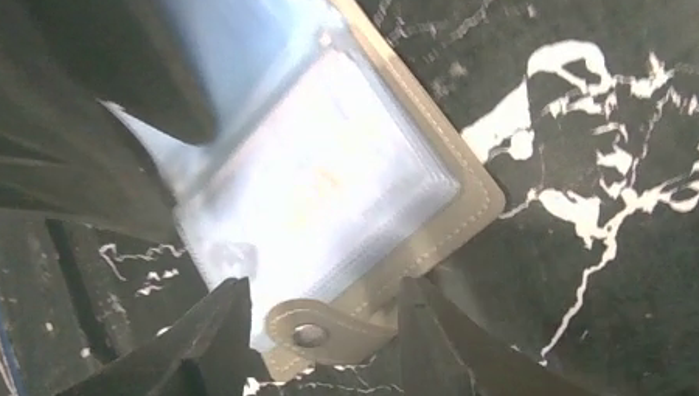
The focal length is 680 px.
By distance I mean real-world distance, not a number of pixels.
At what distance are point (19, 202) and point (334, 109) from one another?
3.92 inches

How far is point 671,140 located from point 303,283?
11.4 cm

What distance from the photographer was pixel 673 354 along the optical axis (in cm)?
16.9

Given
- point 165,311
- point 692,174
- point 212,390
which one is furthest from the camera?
point 165,311

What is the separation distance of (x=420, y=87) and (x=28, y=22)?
10.7 cm

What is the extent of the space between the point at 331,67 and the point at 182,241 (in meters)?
0.102

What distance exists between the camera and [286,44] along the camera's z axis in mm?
215

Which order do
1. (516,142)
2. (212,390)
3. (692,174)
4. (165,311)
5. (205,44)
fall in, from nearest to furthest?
1. (212,390)
2. (692,174)
3. (516,142)
4. (205,44)
5. (165,311)

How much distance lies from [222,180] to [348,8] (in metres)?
0.072

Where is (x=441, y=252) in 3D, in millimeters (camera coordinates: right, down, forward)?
(27, 16, 198)

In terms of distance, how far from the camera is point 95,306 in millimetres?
302

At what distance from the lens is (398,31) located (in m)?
0.207

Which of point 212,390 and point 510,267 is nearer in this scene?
point 212,390

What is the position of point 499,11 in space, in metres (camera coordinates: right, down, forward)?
(0.042, -0.052, 0.189)

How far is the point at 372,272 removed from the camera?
0.204 m

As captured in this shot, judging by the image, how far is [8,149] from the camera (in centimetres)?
18.5

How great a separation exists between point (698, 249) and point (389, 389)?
10.1 cm

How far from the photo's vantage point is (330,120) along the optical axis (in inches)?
8.14

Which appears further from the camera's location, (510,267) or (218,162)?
(218,162)

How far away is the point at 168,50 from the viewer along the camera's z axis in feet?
0.721

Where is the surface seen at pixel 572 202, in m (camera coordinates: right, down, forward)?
(0.059, 0.001, 0.181)

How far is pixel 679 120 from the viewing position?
0.166 m

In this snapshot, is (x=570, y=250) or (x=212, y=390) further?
(x=570, y=250)
